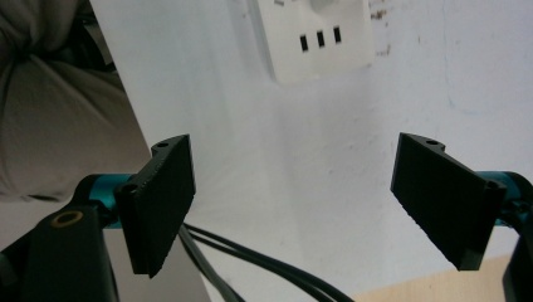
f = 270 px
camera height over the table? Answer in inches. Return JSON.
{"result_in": 10.3}
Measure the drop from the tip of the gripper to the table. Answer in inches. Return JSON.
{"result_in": 6.2}
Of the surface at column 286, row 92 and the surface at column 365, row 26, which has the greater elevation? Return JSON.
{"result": "surface at column 365, row 26"}
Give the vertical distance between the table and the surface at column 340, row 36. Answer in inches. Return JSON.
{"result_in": 1.1}
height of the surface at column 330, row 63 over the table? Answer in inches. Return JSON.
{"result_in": 1.1}
